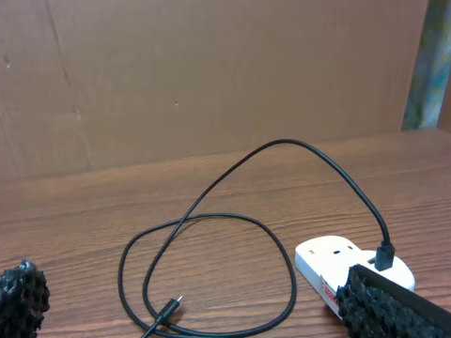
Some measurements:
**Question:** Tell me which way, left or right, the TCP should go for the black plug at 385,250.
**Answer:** Right

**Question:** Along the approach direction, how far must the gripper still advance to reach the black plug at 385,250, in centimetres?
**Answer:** ~11.7 centimetres

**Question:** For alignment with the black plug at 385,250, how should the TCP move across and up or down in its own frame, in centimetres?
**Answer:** Right: 14.5 centimetres and down: 8.6 centimetres

